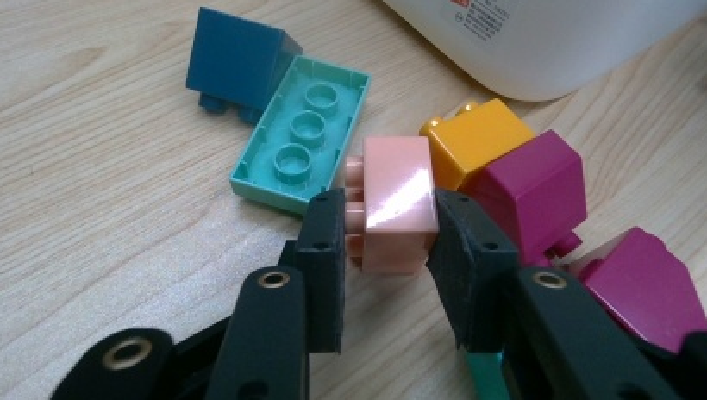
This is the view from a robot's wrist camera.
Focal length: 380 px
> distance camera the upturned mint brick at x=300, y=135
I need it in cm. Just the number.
13.2
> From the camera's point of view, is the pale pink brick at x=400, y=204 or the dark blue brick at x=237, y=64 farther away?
dark blue brick
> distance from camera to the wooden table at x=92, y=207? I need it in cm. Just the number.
12.2
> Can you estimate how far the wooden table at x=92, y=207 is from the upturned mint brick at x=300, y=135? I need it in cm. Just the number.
7.3
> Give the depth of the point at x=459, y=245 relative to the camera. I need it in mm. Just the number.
76
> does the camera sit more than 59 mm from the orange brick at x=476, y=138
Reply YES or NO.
YES.
